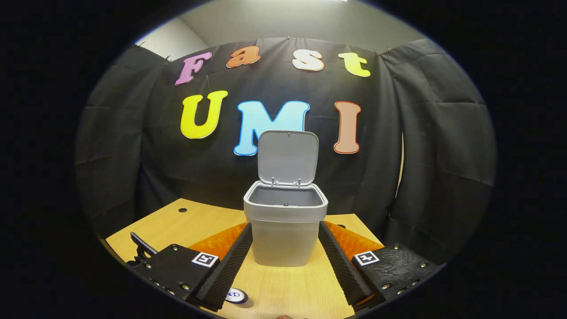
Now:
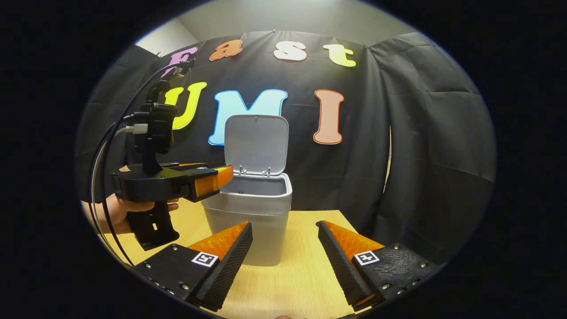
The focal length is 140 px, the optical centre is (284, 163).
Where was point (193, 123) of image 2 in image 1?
[216, 132]
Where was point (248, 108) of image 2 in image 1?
[272, 119]
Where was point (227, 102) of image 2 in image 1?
[250, 112]
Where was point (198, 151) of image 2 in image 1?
[223, 160]
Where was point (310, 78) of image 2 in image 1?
[329, 89]
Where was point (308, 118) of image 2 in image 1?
[328, 130]
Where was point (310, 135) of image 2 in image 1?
[331, 146]
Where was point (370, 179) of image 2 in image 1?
[384, 184]
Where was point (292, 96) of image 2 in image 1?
[313, 108]
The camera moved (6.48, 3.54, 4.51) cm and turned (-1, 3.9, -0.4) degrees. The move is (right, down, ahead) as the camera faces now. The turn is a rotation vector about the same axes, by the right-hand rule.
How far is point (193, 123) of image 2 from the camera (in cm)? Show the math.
Match in image 1: (216, 132)
Lens distortion: too large to triangulate
Depth by eye ≈ 55.3 cm
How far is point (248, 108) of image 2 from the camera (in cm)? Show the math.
Match in image 1: (272, 119)
Lens distortion: too large to triangulate
Depth by eye ≈ 55.1 cm
